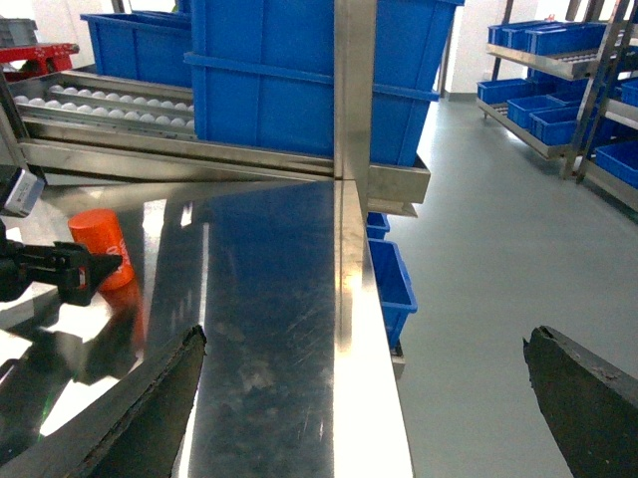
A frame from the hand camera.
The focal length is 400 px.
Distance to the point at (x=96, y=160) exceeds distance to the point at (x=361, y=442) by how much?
0.446 m

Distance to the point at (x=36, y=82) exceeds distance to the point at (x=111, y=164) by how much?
0.264 m

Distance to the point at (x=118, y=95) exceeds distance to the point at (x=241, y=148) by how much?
0.318 m

